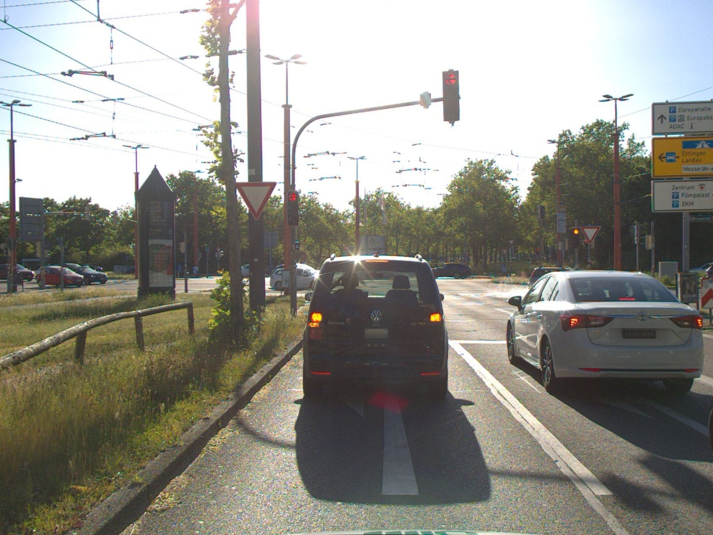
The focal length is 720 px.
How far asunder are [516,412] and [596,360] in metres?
1.22

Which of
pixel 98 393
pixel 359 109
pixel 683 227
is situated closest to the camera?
pixel 98 393

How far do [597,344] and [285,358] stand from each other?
4.83m

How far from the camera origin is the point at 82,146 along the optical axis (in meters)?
24.0

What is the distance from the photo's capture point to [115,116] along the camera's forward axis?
22.0 metres

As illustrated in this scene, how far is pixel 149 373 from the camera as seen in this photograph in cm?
792

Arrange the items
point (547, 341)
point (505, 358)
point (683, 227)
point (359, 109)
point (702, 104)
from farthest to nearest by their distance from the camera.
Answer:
point (683, 227)
point (702, 104)
point (359, 109)
point (505, 358)
point (547, 341)

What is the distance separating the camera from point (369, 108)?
1761 cm

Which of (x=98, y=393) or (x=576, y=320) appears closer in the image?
(x=98, y=393)

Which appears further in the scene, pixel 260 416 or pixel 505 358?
pixel 505 358

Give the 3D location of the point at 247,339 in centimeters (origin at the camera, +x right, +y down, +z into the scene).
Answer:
(-184, 116, 1222)

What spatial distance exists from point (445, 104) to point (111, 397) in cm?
1208

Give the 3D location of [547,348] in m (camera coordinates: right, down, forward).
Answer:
(2.50, 1.01, 9.34)

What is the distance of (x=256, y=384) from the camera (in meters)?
8.62

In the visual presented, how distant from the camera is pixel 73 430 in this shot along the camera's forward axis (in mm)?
5619

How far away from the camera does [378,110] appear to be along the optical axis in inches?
690

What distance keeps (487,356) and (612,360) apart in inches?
172

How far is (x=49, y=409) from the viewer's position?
17.2 feet

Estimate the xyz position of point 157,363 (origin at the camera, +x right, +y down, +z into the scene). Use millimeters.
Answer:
(-2338, 1073, 8574)

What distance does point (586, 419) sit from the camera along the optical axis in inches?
287

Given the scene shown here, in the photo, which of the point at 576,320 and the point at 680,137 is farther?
the point at 680,137

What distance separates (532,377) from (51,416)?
6.65 metres

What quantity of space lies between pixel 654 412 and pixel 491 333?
29.6 feet
